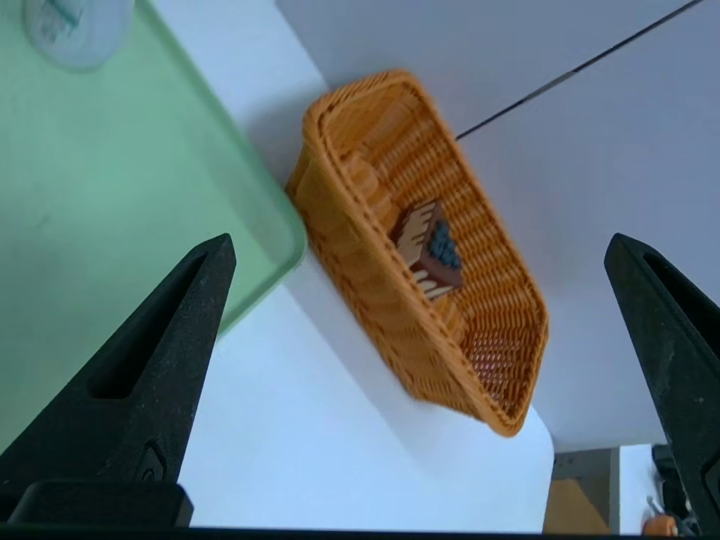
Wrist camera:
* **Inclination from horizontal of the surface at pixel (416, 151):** 75°
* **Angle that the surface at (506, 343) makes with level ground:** 73°
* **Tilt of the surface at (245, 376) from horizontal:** 0°
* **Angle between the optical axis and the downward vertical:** 51°
